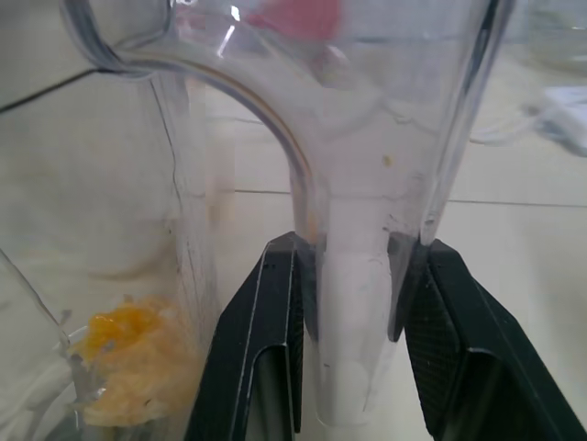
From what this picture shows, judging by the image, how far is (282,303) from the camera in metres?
0.065

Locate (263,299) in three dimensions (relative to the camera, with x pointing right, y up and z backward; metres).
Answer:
(-0.005, -0.015, -0.067)

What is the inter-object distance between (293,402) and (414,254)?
0.037 metres

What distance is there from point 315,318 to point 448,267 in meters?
0.031

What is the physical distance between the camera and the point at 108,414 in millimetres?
112

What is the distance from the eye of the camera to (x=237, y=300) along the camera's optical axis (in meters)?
0.067

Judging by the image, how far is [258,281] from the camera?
7.0 cm

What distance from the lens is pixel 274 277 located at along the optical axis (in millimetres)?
70

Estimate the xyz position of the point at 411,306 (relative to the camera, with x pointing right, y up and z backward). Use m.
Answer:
(0.025, -0.018, -0.076)

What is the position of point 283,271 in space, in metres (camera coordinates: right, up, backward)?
(-0.001, -0.010, -0.071)

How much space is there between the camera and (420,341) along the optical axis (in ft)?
0.235

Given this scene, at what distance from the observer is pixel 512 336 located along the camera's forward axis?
60mm

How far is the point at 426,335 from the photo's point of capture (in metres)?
0.069

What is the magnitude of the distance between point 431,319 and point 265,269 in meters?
0.033

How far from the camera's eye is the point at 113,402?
0.115m
